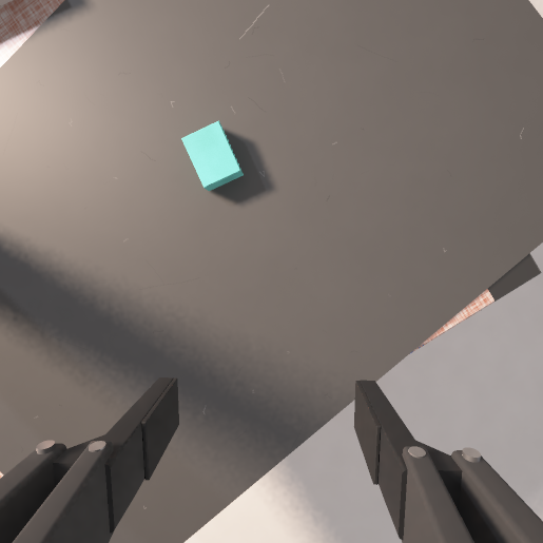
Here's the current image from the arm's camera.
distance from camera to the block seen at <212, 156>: 27.6 centimetres
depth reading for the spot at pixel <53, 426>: 32.2 centimetres
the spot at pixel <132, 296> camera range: 30.9 centimetres
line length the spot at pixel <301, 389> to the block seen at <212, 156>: 21.1 centimetres
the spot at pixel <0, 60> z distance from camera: 29.4 centimetres
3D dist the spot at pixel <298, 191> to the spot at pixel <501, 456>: 106.4 centimetres
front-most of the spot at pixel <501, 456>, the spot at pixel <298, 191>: The spot at pixel <298, 191>
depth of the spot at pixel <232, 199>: 29.9 centimetres
